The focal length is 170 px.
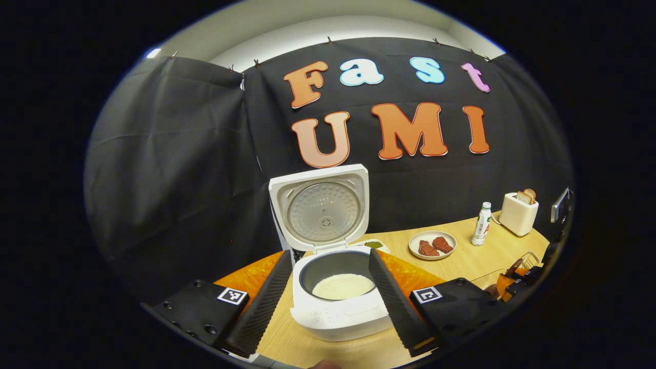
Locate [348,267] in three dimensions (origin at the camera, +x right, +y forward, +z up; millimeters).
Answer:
(60, 436, -276)

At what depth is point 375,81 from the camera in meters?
0.64

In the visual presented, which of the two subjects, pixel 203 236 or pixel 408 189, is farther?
pixel 408 189

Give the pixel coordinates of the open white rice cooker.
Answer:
[336,313]

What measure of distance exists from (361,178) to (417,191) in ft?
1.60

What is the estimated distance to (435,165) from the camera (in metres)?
0.64

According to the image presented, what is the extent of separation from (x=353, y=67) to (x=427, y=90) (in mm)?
411

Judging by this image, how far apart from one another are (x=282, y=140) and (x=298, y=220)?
0.68 m

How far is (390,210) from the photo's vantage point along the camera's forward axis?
0.76m

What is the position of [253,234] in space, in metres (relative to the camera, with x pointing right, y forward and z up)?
(-0.415, 0.805, -0.302)

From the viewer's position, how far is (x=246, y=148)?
858 millimetres

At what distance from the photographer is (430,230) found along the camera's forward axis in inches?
23.32

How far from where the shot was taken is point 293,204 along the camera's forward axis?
0.37m

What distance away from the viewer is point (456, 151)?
0.59 meters

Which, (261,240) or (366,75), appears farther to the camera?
(261,240)

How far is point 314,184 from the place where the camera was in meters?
0.35

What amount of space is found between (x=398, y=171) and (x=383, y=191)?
132 millimetres

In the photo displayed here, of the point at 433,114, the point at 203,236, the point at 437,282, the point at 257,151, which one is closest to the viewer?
the point at 437,282
